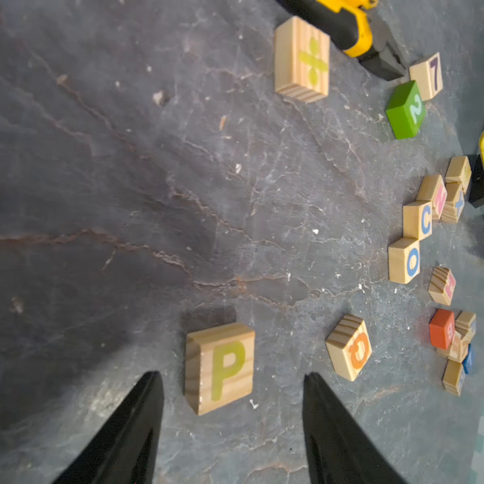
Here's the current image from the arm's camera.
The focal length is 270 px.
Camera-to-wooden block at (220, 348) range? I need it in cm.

11.9cm

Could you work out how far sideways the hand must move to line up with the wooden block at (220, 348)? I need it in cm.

Left: 0.5cm

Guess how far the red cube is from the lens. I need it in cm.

30.1cm

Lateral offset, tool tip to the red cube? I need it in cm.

Right: 23.7cm

